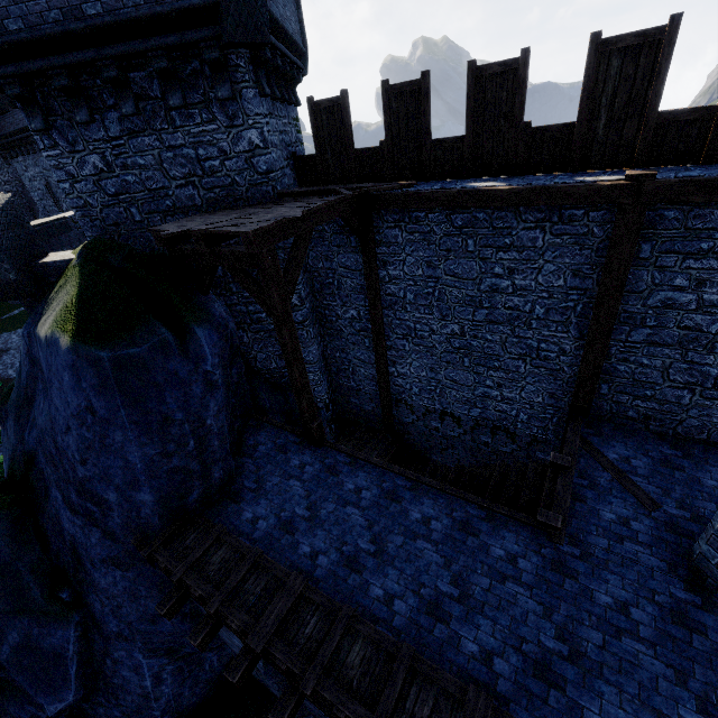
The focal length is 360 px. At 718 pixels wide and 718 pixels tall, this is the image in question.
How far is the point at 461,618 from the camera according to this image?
17.4ft

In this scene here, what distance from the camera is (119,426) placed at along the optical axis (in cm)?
682

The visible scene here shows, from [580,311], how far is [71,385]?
32.9ft

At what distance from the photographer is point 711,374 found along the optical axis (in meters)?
6.61

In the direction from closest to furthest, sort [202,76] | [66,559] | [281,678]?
1. [281,678]
2. [202,76]
3. [66,559]

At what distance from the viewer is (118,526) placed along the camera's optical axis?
7406 millimetres

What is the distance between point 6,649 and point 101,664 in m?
2.24

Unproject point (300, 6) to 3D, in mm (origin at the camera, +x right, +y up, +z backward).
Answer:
(-1646, 9859, -10031)

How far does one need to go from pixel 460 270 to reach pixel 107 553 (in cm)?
980

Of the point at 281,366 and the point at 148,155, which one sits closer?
the point at 148,155

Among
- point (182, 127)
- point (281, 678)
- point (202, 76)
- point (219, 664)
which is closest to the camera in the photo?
point (281, 678)

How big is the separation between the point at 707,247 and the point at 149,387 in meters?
9.87

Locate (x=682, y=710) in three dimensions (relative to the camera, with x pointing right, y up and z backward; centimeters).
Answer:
(382, -416, -424)

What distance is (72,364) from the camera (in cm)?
667

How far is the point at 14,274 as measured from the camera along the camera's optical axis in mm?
8516

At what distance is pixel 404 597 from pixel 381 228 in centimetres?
745

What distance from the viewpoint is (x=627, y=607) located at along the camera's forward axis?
5.15 metres

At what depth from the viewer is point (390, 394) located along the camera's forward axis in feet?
37.4

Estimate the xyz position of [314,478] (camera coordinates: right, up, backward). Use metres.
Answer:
(-0.97, -2.60, -7.82)

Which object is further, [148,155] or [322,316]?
[322,316]

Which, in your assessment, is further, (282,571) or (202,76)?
(202,76)

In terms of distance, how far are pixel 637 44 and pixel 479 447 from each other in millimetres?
9065

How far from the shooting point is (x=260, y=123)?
7.47 meters
